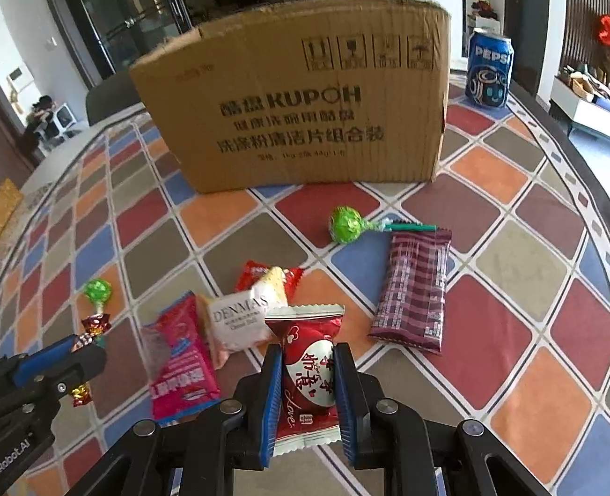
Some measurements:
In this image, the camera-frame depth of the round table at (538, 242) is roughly 17.7 cm.
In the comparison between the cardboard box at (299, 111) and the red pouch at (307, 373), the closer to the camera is the red pouch.
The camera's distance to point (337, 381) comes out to 9.2 cm.
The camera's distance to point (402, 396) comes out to 13.9 cm.
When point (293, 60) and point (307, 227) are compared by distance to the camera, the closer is point (293, 60).
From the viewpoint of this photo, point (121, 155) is 42.2 cm away.
